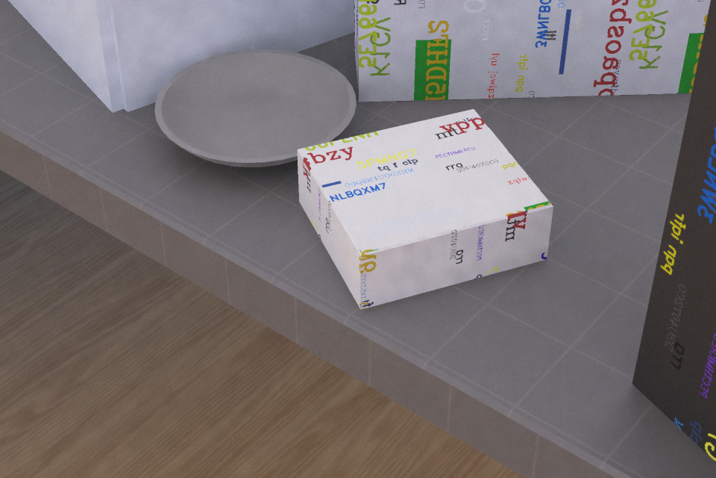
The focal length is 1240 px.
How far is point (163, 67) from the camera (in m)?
0.582
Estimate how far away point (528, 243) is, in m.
0.492
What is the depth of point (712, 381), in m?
0.408
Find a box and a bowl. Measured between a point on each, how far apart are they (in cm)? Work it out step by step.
Box: at (422, 207), depth ≈ 48.3 cm
Bowl: at (254, 107), depth ≈ 58.0 cm
Offset across the image ≈ 8.8 cm
Depth offset = 58.0 - 48.3 = 9.7 cm
Total distance = √(offset across the image² + depth offset²) = √(8.8² + 9.7²) = 13.1 cm
